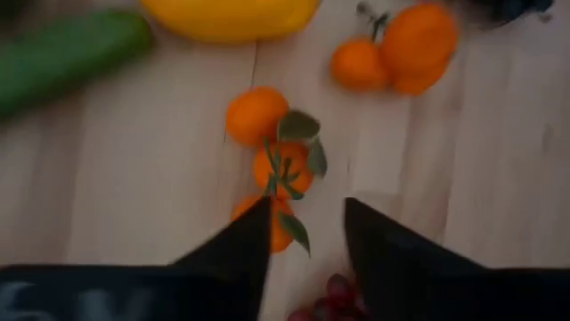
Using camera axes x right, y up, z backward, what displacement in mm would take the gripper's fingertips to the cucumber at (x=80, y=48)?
(-133, 87, -60)
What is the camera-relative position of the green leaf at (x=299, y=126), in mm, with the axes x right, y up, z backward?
(8, 22, -174)
